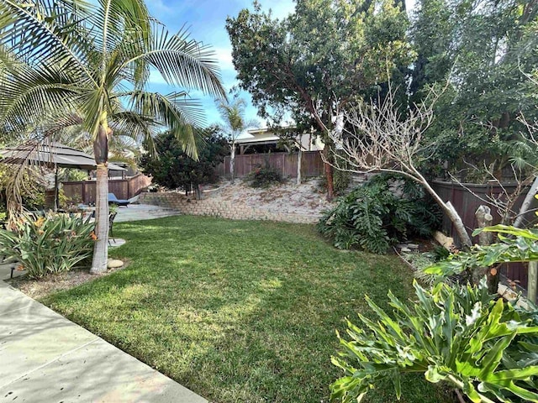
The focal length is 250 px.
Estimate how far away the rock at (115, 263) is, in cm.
490.6
